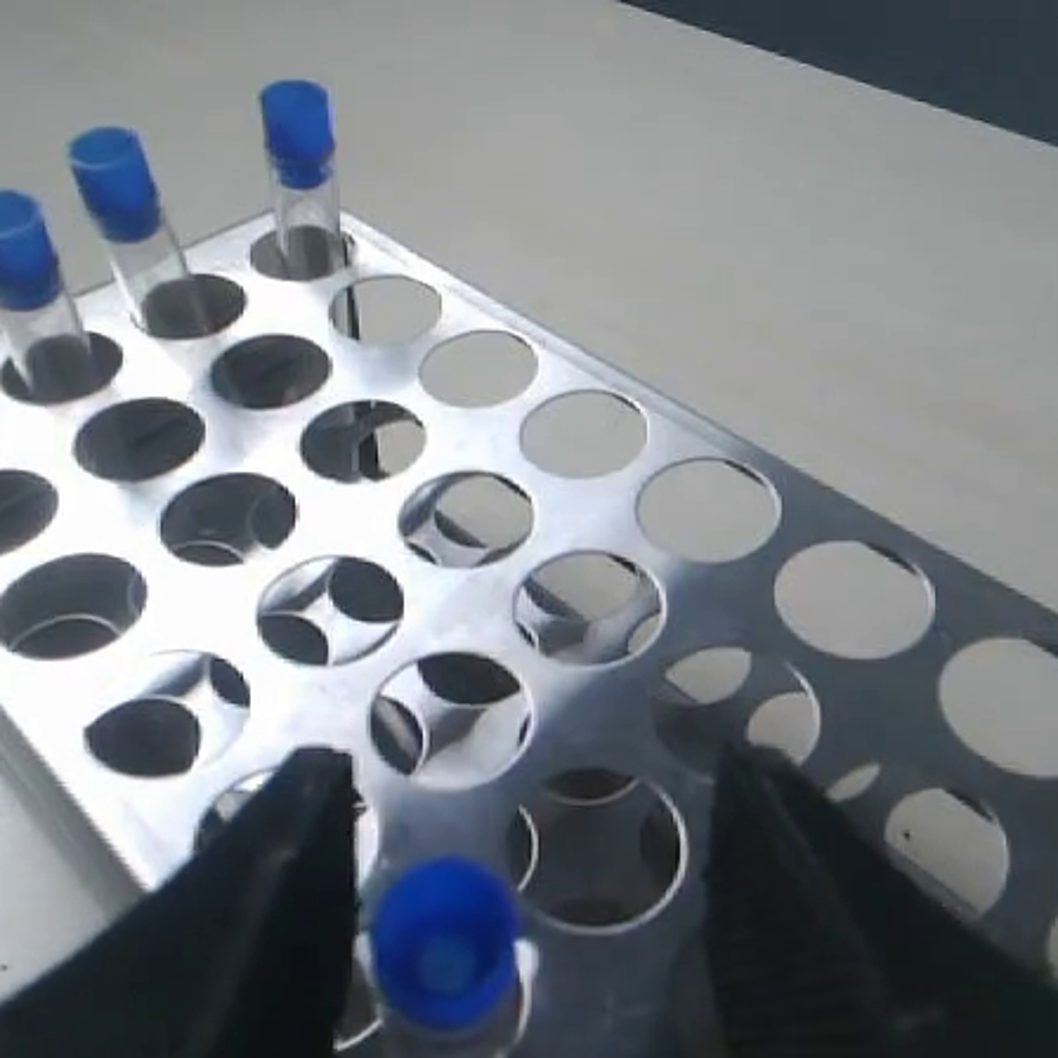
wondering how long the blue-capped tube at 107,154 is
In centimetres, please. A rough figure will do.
~4 centimeters

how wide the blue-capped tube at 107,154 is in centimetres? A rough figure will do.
~1 centimeter

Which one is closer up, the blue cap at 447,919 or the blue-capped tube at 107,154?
The blue cap

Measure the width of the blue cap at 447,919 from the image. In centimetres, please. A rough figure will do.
~1 centimeter

